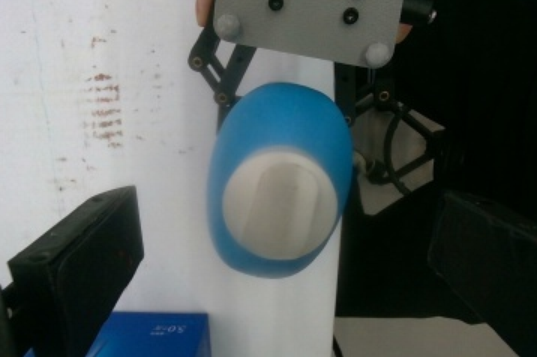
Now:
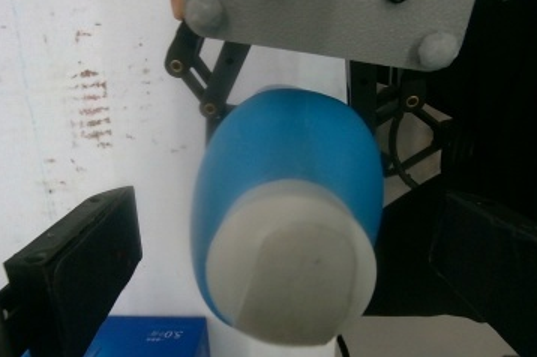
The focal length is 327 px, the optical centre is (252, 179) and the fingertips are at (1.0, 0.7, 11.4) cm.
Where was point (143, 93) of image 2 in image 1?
[153, 97]
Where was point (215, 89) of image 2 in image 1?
[226, 82]
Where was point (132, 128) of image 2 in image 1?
[142, 129]
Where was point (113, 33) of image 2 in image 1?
[127, 40]
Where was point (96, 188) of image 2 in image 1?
[105, 186]
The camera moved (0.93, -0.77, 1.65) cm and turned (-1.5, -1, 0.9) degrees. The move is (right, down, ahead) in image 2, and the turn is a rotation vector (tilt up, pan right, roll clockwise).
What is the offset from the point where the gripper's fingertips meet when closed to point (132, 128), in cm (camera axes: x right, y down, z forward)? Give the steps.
Same point in image 1: (142, 129)
Lens distortion: small
Without the rotation = (142, 129) rotated by (1.5, 1, -0.9) degrees = (147, 122)
Shift in x = 147 - 132 = 15 px
Pixels from centre = 147 - 252 = -105 px
Depth = (focal length * move right - pixels from centre * move ahead) / shift = (327 * 0.93 - (-105) * 1.65) / 15 = (304.11 - (-173.25)) / 15 = 477.36 / 15 = 31.8 cm
Right of the camera = (x - centre x) * depth / focal length = (132 - 252) * 31.8 / 327 = -11.7 cm
Down from the camera = (y - centre y) * depth / focal length = (128 - 179) * 31.8 / 327 = -5.0 cm
Offset = (right, down, depth) - fingertips = (-11.7, -5.0, 31.8) - (1.0, 0.7, 11.4) = (-12.7, -5.7, 20.4) cm
Between the fingers? no
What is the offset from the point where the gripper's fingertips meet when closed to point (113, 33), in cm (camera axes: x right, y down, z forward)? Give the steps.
Same point in image 1: (127, 40)
Lens distortion: small
Without the rotation = (127, 40) rotated by (1.5, 1, -0.9) degrees = (130, 33)
Shift in x = 130 - 113 = 17 px
Pixels from centre = 130 - 252 = -122 px
Depth = (focal length * move right - pixels from centre * move ahead) / shift = (327 * 0.93 - (-122) * 1.65) / 17 = (304.11 - (-201.3)) / 17 = 505.41 / 17 = 29.7 cm
Right of the camera ~ -12.8 cm
Down from the camera ~ -13.4 cm
Offset = (right, down, depth) - fingertips = (-12.8, -13.4, 29.7) - (1.0, 0.7, 11.4) = (-13.8, -14.1, 18.3) cm
Between the fingers? no
